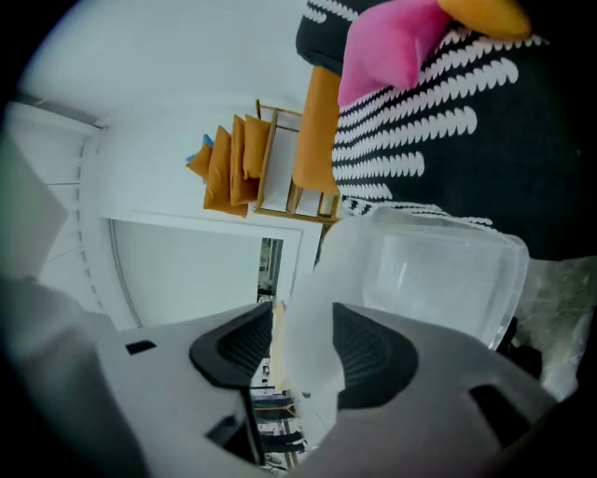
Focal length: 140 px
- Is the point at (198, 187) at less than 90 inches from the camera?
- yes
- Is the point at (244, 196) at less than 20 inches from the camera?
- no
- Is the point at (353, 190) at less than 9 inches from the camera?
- no
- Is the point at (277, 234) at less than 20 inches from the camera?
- no
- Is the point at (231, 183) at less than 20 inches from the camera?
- no
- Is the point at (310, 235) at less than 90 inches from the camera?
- yes
